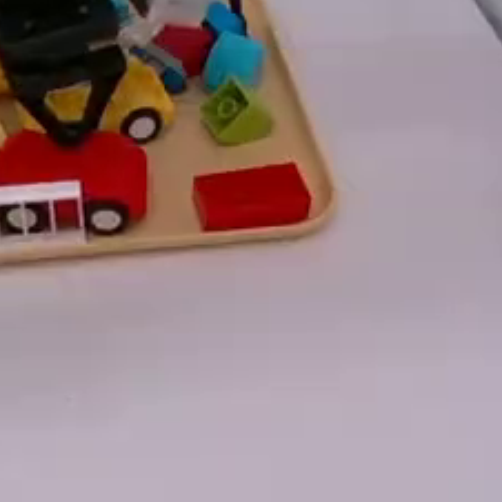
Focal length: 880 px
Operator: If x-coordinates increased from the right edge toward the left edge, would the red rectangular block near (260, 196) have a lower x-coordinate than the car near (107, 163)? Answer in JSON.
Robot: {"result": "yes"}
Operator: If the photo were cut vertically halfway between the car near (107, 163) and the red rectangular block near (260, 196), would the car near (107, 163) be on the right or left piece? Answer in JSON.
Robot: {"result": "left"}
